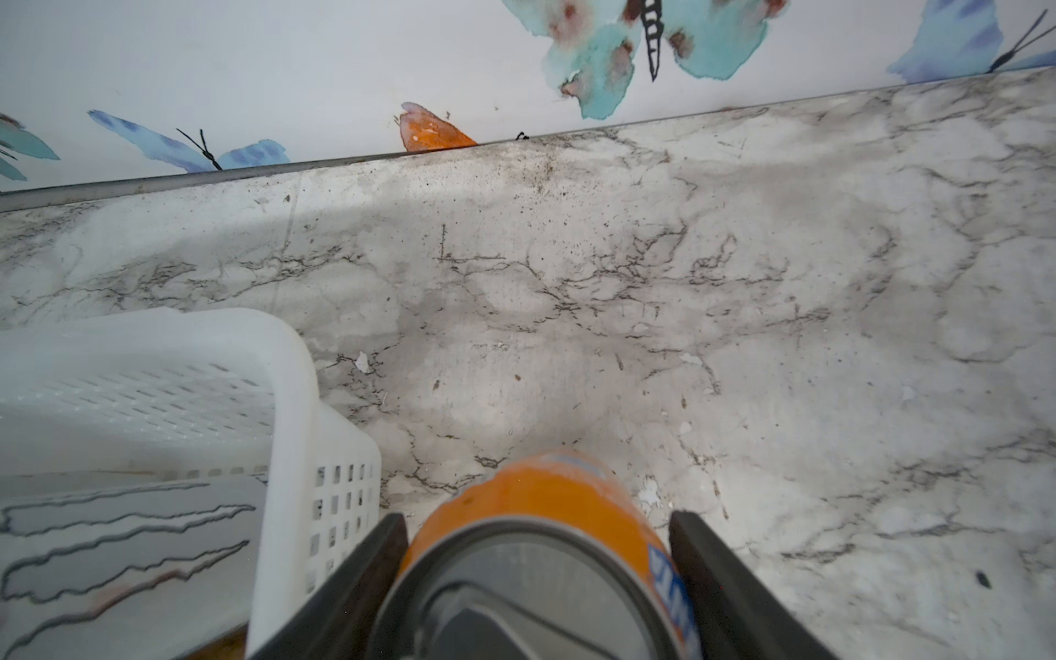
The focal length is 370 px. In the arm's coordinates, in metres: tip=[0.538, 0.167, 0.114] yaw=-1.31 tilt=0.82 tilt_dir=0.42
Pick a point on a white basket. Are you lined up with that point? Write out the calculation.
White basket: pixel (174, 395)
Where the gripper would land, going straight down: (565, 505)
Gap right in the picture ~ -0.163 m
Gap up in the picture ~ 0.042 m
Picture right, in the arm's axes = (cos(yaw), sin(yaw)) = (cos(-1.31), sin(-1.31)) = (0.258, -0.966)
Picture up, in the arm's axes = (-sin(yaw), cos(yaw)) = (0.966, 0.258)
Move = gap right * picture right + gap up * picture up = -0.163 * (0.258, -0.966) + 0.042 * (0.966, 0.258) = (-0.001, 0.168) m
Goal = tip + move = (0.538, 0.167) + (-0.001, 0.168) = (0.537, 0.335) m
Distance to move = sqrt((-0.001)**2 + 0.168**2) = 0.168 m
Lined up (within 0.02 m)? 0.168 >= 0.02, so no
